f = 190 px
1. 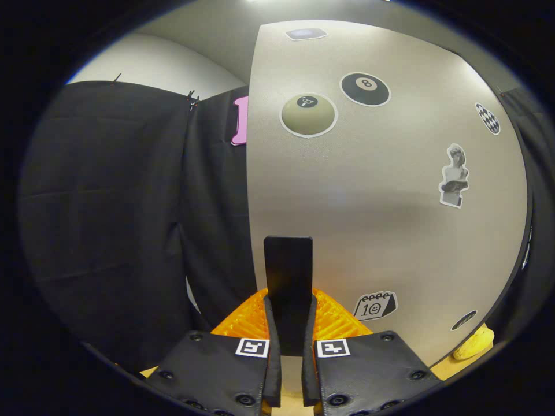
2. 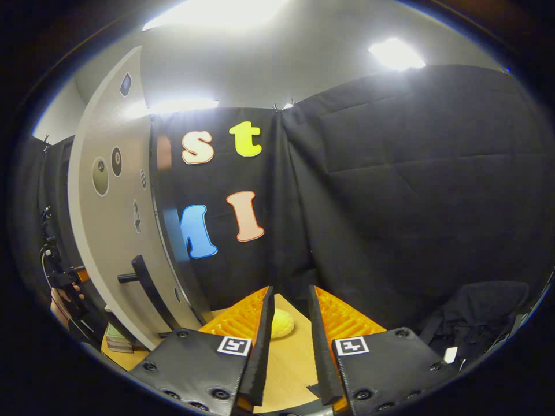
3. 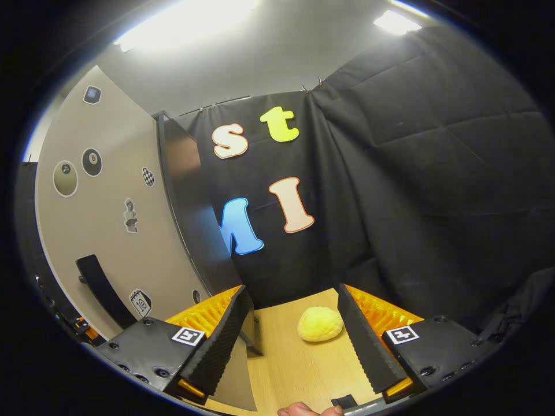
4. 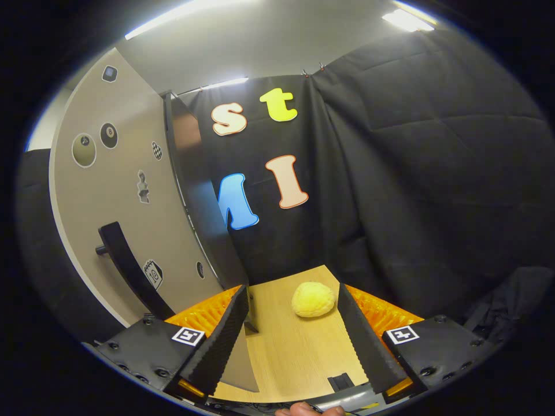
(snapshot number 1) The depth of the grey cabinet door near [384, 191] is 12 cm.
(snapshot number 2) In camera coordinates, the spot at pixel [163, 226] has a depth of 39 cm.
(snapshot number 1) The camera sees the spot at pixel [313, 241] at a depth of 13 cm.
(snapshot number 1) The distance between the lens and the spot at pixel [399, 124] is 11 cm.
